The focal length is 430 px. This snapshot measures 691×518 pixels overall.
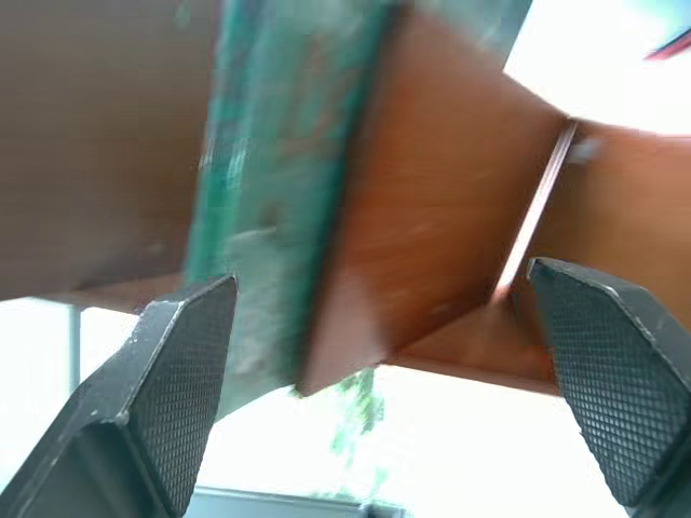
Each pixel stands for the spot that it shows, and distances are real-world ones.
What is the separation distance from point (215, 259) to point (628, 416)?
0.121 meters

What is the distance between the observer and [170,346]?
0.068 meters

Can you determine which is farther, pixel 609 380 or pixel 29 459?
pixel 609 380

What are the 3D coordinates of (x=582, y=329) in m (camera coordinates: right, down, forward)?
(0.047, 0.014, 0.084)

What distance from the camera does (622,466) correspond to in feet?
0.242

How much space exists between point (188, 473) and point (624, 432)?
77 millimetres

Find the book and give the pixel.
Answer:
(280,185)

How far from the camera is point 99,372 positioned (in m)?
0.065

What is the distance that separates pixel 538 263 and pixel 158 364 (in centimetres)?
8.9

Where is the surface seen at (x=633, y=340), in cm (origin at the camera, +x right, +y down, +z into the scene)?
(4.8, 1.3, 6.9)

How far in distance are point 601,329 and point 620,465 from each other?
0.024 m

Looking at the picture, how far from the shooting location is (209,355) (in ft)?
0.278

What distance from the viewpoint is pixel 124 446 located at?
0.197ft

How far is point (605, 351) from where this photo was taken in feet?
0.252

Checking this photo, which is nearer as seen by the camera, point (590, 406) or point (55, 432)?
point (55, 432)

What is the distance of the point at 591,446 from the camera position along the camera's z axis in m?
0.084

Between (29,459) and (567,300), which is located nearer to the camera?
(29,459)

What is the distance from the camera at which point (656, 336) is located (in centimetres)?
6.7
